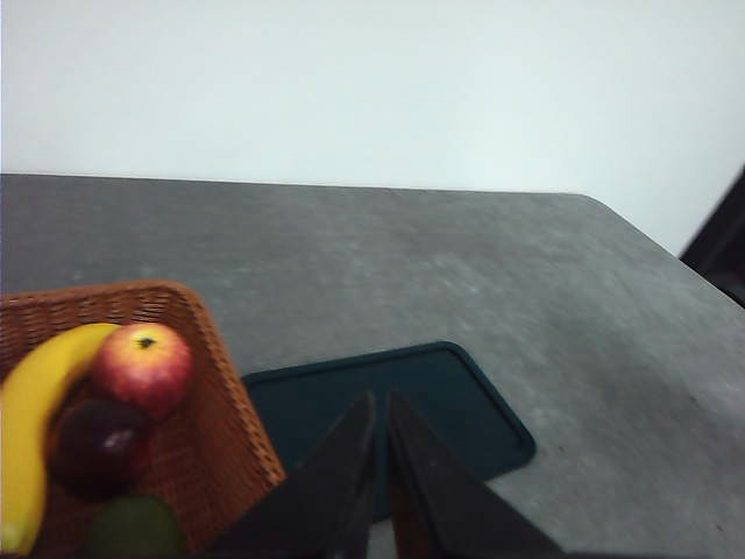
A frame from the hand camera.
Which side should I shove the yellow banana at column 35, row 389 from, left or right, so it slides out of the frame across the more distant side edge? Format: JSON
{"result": "left"}
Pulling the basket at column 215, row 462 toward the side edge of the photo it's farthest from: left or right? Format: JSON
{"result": "right"}
